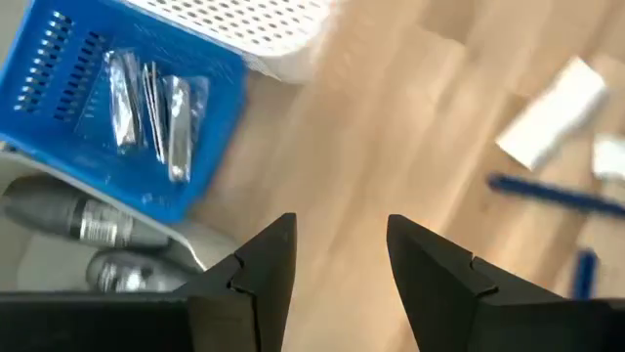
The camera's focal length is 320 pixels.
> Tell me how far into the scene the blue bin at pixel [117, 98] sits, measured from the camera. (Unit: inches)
Approximately 9.7 inches.
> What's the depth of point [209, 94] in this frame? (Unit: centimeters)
Approximately 24.7 centimeters.
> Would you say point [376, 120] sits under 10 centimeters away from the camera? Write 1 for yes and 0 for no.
0
